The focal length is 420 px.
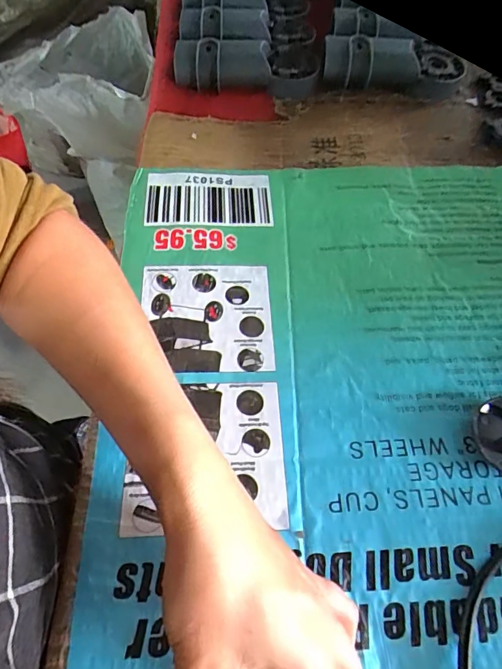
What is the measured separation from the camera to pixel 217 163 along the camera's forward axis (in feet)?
1.438

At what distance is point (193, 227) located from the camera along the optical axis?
1.237 feet

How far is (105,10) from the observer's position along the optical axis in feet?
2.619

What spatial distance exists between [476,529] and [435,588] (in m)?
0.046

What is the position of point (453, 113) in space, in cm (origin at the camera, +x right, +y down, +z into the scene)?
(23.0, -25.1, 47.4)

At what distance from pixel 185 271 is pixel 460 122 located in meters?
0.360

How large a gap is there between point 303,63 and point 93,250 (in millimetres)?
429

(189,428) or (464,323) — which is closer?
(189,428)

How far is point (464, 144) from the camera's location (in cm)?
45.6

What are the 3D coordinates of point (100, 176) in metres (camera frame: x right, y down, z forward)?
(-0.387, -0.407, 1.078)

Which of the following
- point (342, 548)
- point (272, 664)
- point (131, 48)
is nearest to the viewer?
point (272, 664)

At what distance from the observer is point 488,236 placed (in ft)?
1.276

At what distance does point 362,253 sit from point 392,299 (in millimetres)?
52

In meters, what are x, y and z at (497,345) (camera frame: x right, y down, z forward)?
(0.195, 0.008, 0.331)

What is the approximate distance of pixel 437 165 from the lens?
1.448 feet

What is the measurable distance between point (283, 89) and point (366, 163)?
13.8cm

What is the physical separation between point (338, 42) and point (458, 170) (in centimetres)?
21.0

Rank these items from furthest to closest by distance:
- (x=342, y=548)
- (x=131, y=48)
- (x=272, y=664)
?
(x=131, y=48)
(x=342, y=548)
(x=272, y=664)

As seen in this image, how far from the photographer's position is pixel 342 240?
14.86 inches

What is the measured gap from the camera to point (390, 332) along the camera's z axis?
33.2cm

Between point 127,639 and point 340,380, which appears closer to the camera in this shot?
point 127,639

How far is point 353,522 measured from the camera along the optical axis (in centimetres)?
26.6

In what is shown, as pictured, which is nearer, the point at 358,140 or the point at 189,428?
the point at 189,428
